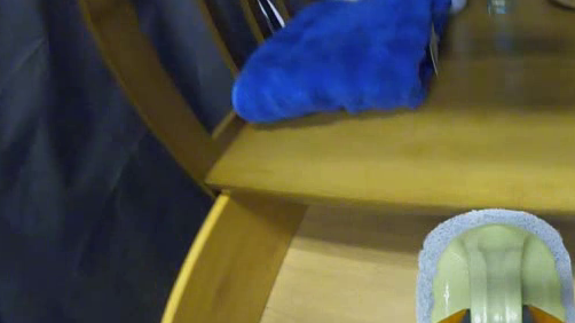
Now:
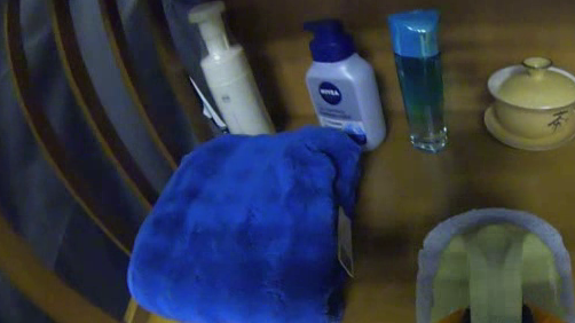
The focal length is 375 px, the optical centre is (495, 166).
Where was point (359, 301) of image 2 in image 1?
[441, 93]
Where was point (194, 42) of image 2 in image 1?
out of view
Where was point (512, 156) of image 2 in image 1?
[571, 19]
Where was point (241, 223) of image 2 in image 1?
[352, 30]
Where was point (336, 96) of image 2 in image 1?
out of view
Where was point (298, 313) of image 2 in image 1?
[393, 72]
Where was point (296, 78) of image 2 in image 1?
out of view
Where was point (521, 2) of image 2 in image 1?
out of view
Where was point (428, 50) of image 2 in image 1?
out of view
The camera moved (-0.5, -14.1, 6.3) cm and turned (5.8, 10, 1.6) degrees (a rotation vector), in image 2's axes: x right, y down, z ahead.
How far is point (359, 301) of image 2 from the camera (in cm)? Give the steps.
Match in image 1: (441, 93)
Lens distortion: too large to triangulate
Depth by eye ≈ 22.8 cm
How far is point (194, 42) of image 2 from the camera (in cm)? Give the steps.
Match in image 1: out of view, so can't triangulate
Depth by eye ≈ 24.3 cm
